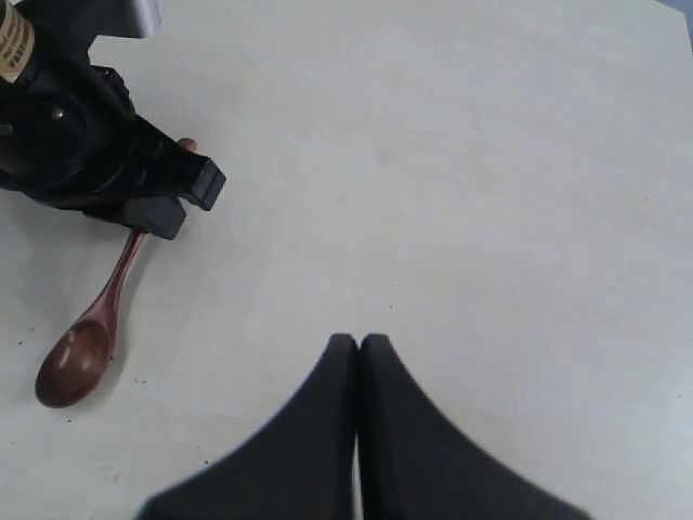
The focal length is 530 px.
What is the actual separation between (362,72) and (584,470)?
36.3 cm

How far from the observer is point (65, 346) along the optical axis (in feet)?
0.985

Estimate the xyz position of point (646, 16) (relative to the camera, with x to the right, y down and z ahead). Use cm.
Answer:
(36.4, -26.9, 65.1)

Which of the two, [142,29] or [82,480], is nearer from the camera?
[142,29]

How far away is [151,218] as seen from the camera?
31.8 centimetres

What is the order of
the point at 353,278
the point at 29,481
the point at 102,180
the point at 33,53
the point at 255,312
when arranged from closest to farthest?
the point at 33,53
the point at 102,180
the point at 29,481
the point at 255,312
the point at 353,278

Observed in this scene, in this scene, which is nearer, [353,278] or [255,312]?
[255,312]

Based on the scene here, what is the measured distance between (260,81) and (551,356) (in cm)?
31.9

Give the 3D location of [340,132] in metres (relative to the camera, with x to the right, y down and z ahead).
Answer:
(-0.004, -0.089, 0.444)

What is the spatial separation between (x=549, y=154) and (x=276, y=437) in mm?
488

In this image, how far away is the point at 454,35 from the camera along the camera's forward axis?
53.7cm

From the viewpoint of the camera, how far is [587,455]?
1.271ft

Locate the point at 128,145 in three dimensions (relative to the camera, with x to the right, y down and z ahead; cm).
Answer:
(-10.7, -4.6, 26.4)

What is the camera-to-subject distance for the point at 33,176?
0.244 meters

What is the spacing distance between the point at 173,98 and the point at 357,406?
0.367m

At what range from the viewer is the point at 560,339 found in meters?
0.422

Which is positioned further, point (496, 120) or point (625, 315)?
point (496, 120)

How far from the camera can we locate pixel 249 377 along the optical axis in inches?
13.38

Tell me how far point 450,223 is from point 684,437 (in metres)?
0.245

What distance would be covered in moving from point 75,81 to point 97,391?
0.178 meters

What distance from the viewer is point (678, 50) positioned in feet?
2.102

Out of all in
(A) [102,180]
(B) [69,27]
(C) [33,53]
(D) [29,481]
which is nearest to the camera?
(C) [33,53]

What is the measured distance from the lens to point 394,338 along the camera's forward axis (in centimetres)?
38.1
